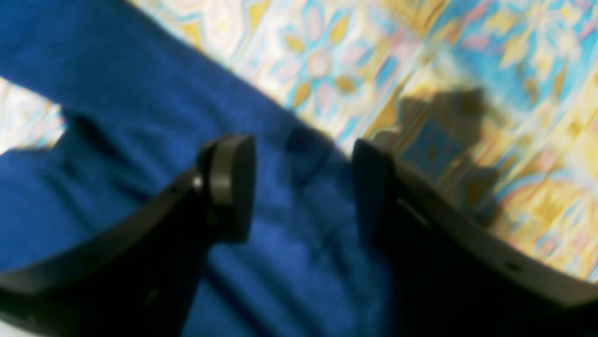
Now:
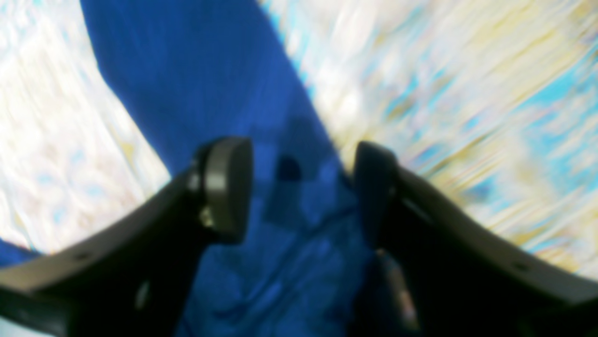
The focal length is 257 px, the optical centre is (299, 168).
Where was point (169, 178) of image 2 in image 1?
hidden
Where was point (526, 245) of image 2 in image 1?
[513, 196]
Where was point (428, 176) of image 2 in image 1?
hidden
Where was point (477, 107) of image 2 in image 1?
[398, 61]
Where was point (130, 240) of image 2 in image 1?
on the gripper
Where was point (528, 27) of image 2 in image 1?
out of view
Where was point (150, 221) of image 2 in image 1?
on the gripper
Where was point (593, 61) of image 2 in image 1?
out of view
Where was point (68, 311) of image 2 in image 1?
on the gripper
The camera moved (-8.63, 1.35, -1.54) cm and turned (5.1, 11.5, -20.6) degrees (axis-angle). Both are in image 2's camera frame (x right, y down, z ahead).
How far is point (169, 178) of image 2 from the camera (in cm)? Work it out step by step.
Match in image 1: hidden, so can't triangulate
Depth ≈ 19.6 cm
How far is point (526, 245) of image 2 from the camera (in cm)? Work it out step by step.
Match in image 1: (513, 196)
Lens distortion: small
Corrected for the turn = (513, 196) rotated by (-5.1, -11.5, 20.6) degrees = (418, 272)
Disparity in x = 418 - 526 = -108 px
Pixels from centre = 418 - 299 = 119 px
Depth = (focal length · move right - pixels from centre · move ahead) / disparity = (257 · (-8.63) - 119 · (-1.54)) / (-108) = (-2217.91 - (-183.26)) / (-108) = -2034.65 / (-108) = 18.8 cm
